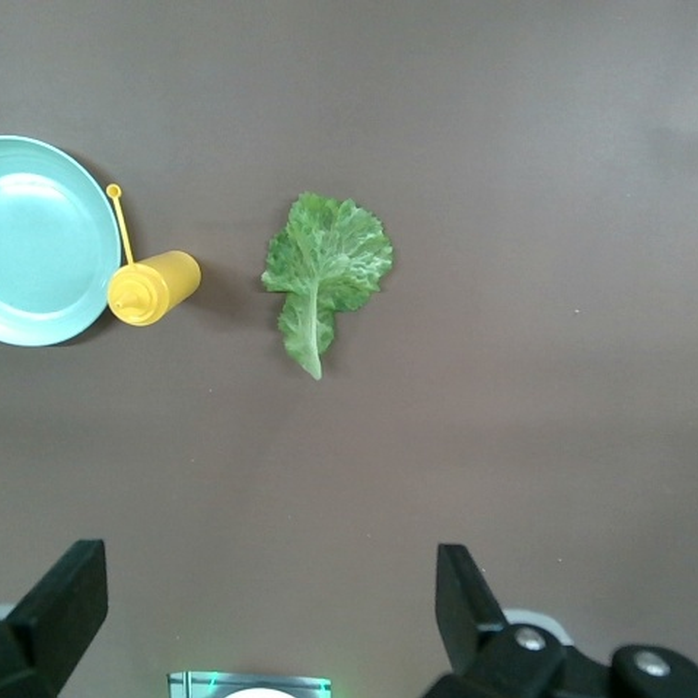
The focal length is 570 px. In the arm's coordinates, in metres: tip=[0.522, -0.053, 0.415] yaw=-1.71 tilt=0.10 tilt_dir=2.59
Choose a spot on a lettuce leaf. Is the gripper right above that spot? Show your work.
Lettuce leaf: at (325, 276)
Going straight down, the gripper lands at: (314, 330)
Offset right in the picture ≈ 0.011 m
Offset up in the picture ≈ 0.051 m
Picture right, in the arm's axes = (cos(yaw), sin(yaw)) = (cos(-1.71), sin(-1.71)) = (-0.139, -0.990)
Picture up, in the arm's axes = (-sin(yaw), cos(yaw)) = (0.990, -0.139)
Move = offset right × picture right + offset up × picture up = 0.011 × (-0.139, -0.990) + 0.051 × (0.990, -0.139) = (0.049, -0.018) m
Target = tip + move = (0.522, -0.053) + (0.049, -0.018) = (0.571, -0.071) m
Distance to move = √(0.049² + (-0.018)²) = 0.052 m
Lined up (within 0.02 m)? 0.052 ≥ 0.02, so no
